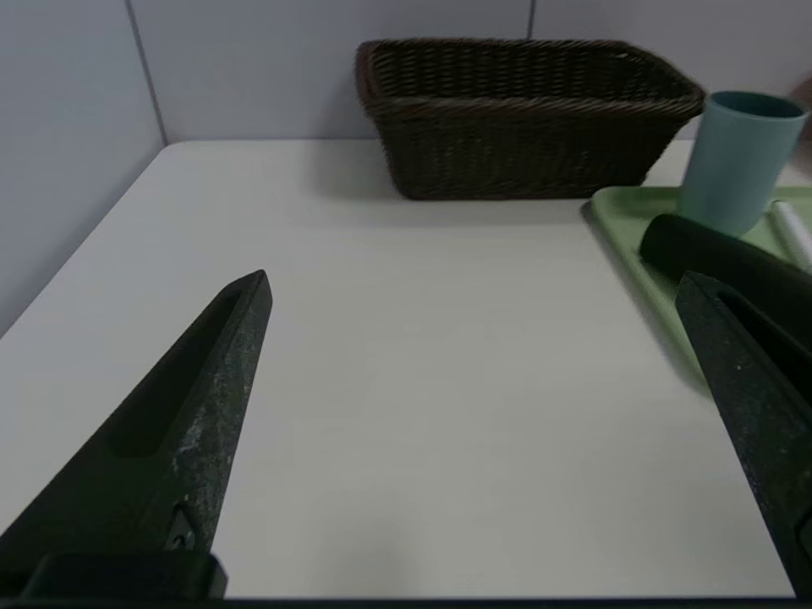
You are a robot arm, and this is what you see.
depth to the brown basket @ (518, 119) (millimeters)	425
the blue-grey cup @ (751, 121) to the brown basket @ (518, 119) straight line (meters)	0.16
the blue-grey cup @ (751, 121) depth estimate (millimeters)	384
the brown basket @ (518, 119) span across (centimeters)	26
